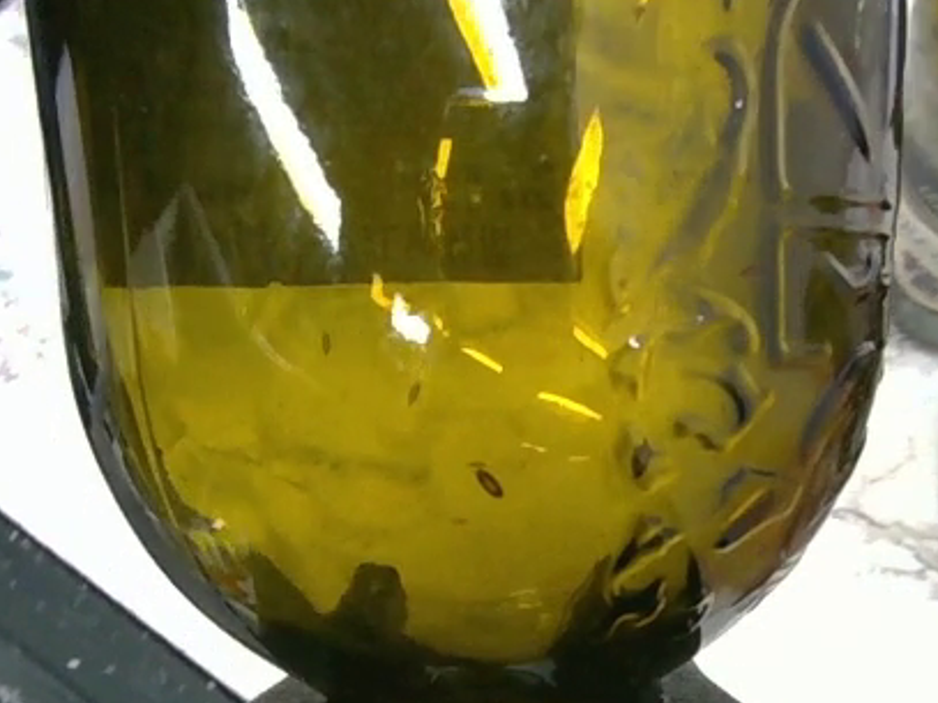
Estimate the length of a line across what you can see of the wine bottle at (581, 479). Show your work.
Physical size ≈ 6.0 cm
Opposite edges: (111, 479), (844, 479)
Size in pixels = 844 - 111 = 733 px
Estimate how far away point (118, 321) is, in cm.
7.3
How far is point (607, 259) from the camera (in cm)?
6.6
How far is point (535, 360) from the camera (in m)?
0.07
